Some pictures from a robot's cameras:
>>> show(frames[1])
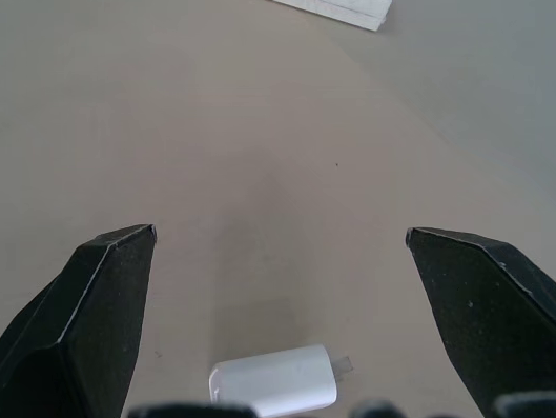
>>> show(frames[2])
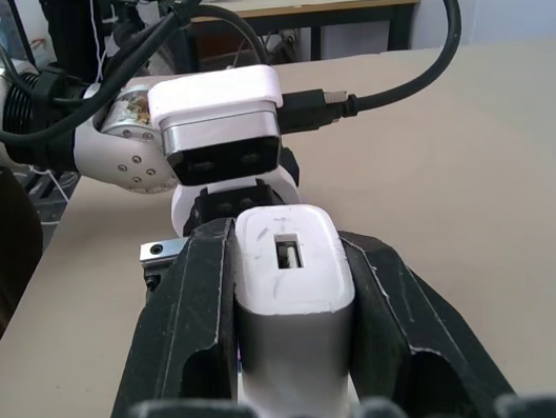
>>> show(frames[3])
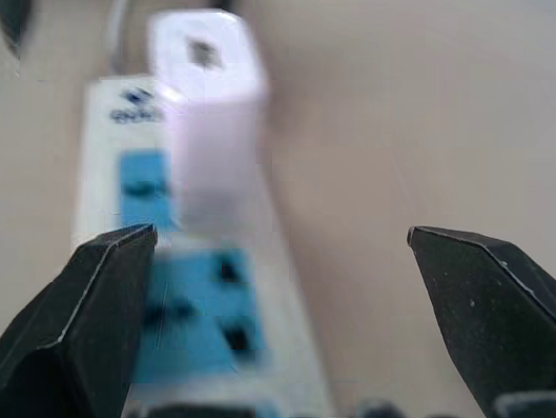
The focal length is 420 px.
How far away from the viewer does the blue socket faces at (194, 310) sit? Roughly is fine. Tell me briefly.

It's roughly 113 mm from the lens.

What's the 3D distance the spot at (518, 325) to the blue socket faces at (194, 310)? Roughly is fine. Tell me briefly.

The distance is about 76 mm.

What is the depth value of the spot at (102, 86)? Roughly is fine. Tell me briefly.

Roughly 168 mm from the viewpoint.

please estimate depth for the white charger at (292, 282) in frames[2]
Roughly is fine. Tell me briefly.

77 mm, roughly.

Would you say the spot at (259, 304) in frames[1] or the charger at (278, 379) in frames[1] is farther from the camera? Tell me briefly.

Looks like the spot at (259, 304) in frames[1].

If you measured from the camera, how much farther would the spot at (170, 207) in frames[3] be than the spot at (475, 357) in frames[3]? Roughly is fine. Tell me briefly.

It's 50 mm farther away.

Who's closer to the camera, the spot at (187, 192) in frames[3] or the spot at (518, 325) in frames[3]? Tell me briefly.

The spot at (518, 325) in frames[3] is closest.

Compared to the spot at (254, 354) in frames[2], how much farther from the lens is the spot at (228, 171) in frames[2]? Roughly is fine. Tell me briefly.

Roughly 96 mm farther from the camera.

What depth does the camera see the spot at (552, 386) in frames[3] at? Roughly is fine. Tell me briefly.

Maybe 64 mm.

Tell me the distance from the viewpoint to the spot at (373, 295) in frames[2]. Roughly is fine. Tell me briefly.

Roughly 70 mm.

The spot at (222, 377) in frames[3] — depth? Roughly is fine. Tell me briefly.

Close to 103 mm.

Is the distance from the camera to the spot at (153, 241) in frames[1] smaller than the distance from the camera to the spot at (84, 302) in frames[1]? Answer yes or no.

No.

